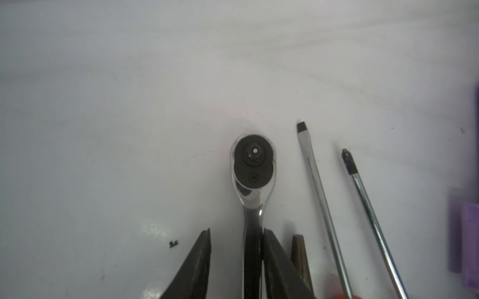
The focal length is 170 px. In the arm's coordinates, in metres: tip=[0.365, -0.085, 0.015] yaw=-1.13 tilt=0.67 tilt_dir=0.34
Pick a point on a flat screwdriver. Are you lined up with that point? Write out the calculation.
Flat screwdriver: pixel (316, 186)
Where the gripper would land if lowered vertically: (234, 237)
Error right in the image ~ 0.053 m
Error up in the image ~ 0.028 m
Image right, in the arm's axes = (cos(yaw), sin(yaw)) = (cos(-1.13), sin(-1.13)) = (0.427, -0.904)
Image up, in the arm's axes = (-sin(yaw), cos(yaw)) = (0.904, 0.427)
Move = error right * image right + error up * image up = 0.053 * (0.427, -0.904) + 0.028 * (0.904, 0.427) = (0.048, -0.036) m
Goal = tip + move = (0.365, -0.085) + (0.048, -0.036) = (0.413, -0.121) m
Distance to move = sqrt(0.048**2 + (-0.036)**2) = 0.060 m
Lined up (within 0.02 m)? 0.060 >= 0.02, so no
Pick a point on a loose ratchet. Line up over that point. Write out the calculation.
Loose ratchet: pixel (254, 166)
Where the gripper would land if lowered vertically: (234, 237)
Error right in the image ~ 0.009 m
Error up in the image ~ 0.039 m
Image right, in the arm's axes = (cos(yaw), sin(yaw)) = (cos(-1.13), sin(-1.13)) = (0.427, -0.904)
Image up, in the arm's axes = (-sin(yaw), cos(yaw)) = (0.904, 0.427)
Move = error right * image right + error up * image up = 0.009 * (0.427, -0.904) + 0.039 * (0.904, 0.427) = (0.039, 0.009) m
Goal = tip + move = (0.365, -0.085) + (0.039, 0.009) = (0.404, -0.076) m
Distance to move = sqrt(0.039**2 + 0.009**2) = 0.040 m
Lined up already (within 0.02 m)? 0.040 >= 0.02, so no
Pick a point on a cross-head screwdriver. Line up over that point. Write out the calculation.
Cross-head screwdriver: pixel (368, 207)
Where the gripper would land if lowered vertically: (234, 237)
Error right in the image ~ 0.084 m
Error up in the image ~ 0.016 m
Image right, in the arm's axes = (cos(yaw), sin(yaw)) = (cos(-1.13), sin(-1.13)) = (0.427, -0.904)
Image up, in the arm's axes = (-sin(yaw), cos(yaw)) = (0.904, 0.427)
Move = error right * image right + error up * image up = 0.084 * (0.427, -0.904) + 0.016 * (0.904, 0.427) = (0.050, -0.069) m
Goal = tip + move = (0.365, -0.085) + (0.050, -0.069) = (0.415, -0.154) m
Distance to move = sqrt(0.050**2 + (-0.069)**2) = 0.085 m
Lined up already (within 0.02 m)? 0.085 >= 0.02, so no
